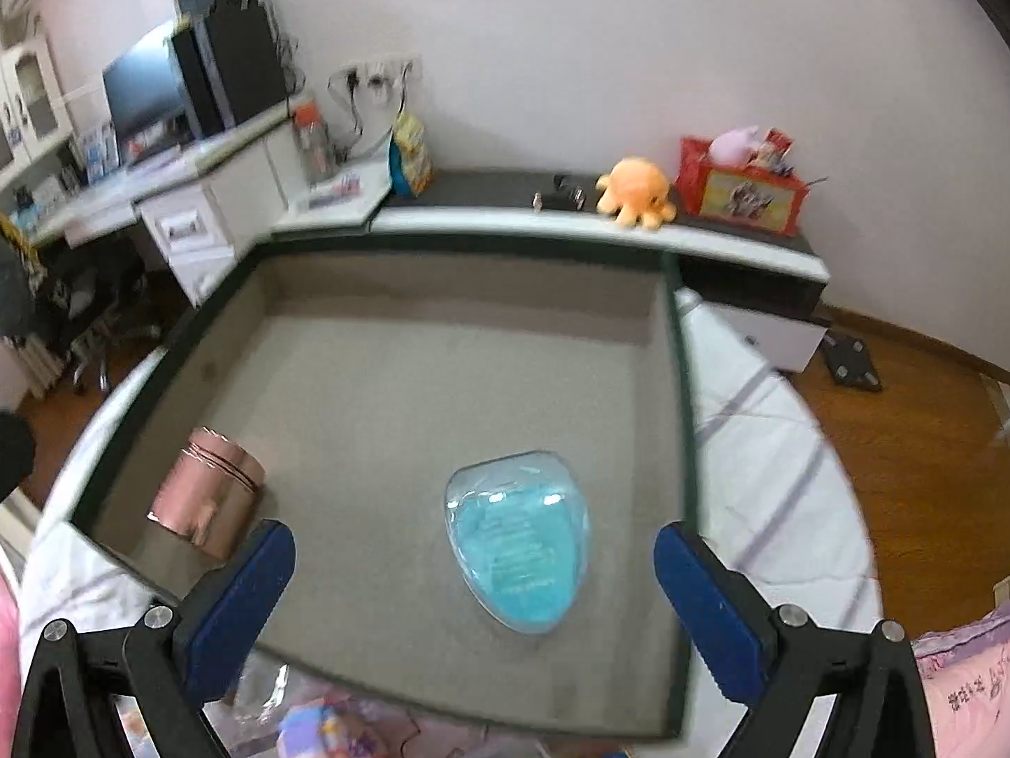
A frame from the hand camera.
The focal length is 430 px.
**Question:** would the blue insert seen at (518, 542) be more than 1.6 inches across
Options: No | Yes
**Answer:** Yes

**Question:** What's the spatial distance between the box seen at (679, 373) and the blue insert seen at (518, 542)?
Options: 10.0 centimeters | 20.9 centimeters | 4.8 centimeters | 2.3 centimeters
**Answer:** 10.0 centimeters

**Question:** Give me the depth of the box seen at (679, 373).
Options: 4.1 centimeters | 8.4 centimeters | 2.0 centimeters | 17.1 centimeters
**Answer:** 17.1 centimeters

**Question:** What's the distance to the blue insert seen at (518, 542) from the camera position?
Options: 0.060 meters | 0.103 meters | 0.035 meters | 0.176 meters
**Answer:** 0.176 meters

